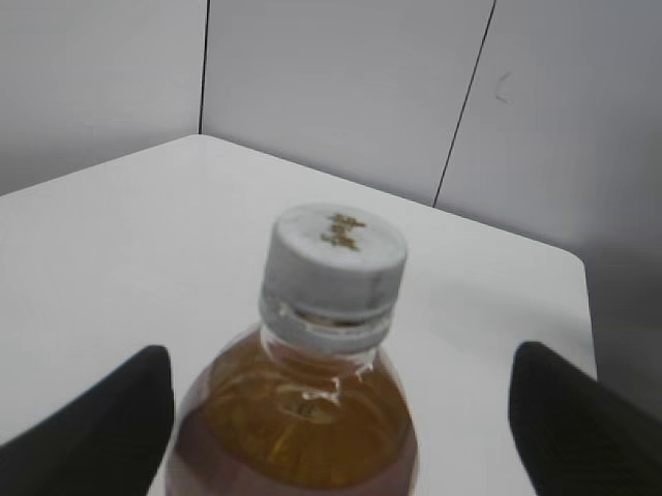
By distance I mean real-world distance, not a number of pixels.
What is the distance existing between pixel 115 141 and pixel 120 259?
0.986ft

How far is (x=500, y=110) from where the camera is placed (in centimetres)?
62.0

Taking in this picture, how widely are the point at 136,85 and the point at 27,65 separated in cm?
14.9

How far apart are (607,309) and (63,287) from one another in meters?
0.615

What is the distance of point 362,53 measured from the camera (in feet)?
2.171

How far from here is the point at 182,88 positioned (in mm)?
751

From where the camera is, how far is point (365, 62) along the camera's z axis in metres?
0.664

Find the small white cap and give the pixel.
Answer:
(333, 265)

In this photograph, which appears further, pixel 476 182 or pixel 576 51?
pixel 476 182

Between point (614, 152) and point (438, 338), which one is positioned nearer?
point (438, 338)

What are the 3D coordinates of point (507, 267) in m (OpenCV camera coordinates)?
(0.198, 0.040, 0.574)

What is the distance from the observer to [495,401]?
15.05 inches

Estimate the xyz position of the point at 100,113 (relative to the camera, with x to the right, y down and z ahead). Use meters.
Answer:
(-0.295, -0.151, 0.657)

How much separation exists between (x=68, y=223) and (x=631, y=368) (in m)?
0.687

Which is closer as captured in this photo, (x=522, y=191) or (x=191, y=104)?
(x=522, y=191)

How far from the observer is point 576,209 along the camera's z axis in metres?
0.624

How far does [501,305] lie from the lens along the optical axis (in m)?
0.500

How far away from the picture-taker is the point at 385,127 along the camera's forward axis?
0.685m
